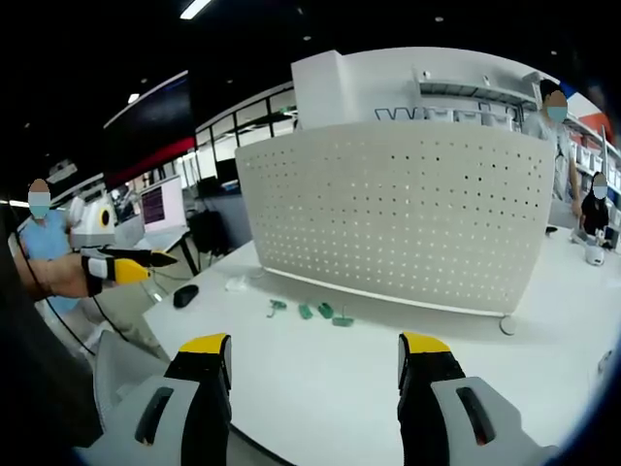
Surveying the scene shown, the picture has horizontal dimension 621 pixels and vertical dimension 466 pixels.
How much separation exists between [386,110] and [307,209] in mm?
2571

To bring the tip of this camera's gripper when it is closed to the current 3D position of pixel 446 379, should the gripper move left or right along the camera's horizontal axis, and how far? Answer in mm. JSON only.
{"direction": "right", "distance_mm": 40}

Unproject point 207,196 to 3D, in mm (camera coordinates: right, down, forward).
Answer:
(-1546, -635, 2637)

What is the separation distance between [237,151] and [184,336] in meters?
0.49

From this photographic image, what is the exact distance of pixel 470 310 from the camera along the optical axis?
13.19 inches

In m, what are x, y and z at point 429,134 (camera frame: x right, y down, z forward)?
(0.184, -0.170, 0.260)

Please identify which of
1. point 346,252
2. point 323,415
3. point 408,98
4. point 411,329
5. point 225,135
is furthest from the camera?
point 225,135

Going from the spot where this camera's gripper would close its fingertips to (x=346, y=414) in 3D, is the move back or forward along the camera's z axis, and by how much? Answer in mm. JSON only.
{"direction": "forward", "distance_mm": 91}

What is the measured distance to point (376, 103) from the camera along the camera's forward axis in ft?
7.21

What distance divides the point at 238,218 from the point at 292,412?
99.45 inches

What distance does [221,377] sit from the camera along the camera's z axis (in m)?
0.06

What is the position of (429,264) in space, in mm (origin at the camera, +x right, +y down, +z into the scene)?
(224, 47, 354)

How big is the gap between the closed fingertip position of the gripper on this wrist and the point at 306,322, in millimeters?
311

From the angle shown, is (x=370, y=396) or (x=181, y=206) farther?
(x=181, y=206)

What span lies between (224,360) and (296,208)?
0.41 meters

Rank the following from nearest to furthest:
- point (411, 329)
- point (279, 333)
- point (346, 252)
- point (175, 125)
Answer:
point (411, 329) → point (279, 333) → point (346, 252) → point (175, 125)

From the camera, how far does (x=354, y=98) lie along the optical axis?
7.542ft

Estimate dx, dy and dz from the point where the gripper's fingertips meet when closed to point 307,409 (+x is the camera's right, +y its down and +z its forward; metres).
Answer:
(-0.022, 0.200, 0.106)

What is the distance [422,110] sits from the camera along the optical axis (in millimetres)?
1514

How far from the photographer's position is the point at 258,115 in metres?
3.68

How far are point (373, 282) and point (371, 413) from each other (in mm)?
282

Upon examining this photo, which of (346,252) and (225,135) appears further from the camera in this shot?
(225,135)

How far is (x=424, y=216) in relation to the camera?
32.4cm

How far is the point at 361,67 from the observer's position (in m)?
2.02

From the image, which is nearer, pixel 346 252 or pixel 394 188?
pixel 394 188

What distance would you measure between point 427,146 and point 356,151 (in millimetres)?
127

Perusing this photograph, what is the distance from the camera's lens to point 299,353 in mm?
339
